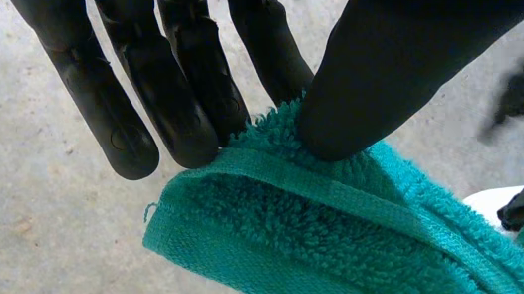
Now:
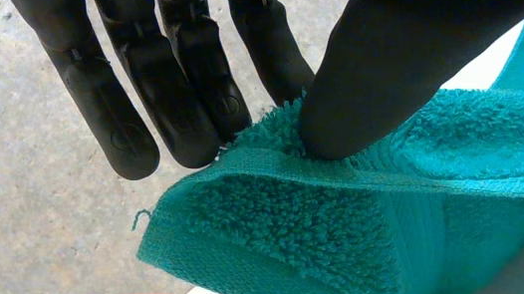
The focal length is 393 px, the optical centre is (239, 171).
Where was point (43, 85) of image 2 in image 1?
[85, 213]
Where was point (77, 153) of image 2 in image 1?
[101, 277]
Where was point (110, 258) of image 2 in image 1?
out of view
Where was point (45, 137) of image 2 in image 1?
[76, 259]
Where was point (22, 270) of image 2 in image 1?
out of view
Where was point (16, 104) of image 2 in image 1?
[58, 227]
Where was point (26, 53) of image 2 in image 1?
[77, 184]
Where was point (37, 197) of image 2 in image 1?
out of view
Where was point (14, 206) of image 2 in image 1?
out of view
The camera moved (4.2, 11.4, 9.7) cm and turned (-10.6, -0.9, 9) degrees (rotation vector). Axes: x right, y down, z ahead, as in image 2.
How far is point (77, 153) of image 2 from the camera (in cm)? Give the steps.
In image 1: (101, 277)
Lens distortion: small
Corrected for the turn = (101, 277) rotated by (10.6, 0.9, -9) degrees = (125, 221)
Parallax in y = 221 − 153 = 68 px
Pixels from centre = 221 − 171 = 50 px
Depth = (focal length × move down − pixels from centre × move ahead) ÷ parallax = (393 × 11.4 − 50 × 9.7) ÷ 68 = (4480.2 − 485) ÷ 68 = 3995.2 ÷ 68 = 58.8 cm
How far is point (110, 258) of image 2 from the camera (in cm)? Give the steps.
In image 1: out of view, so can't triangulate
Depth ≈ 59.2 cm
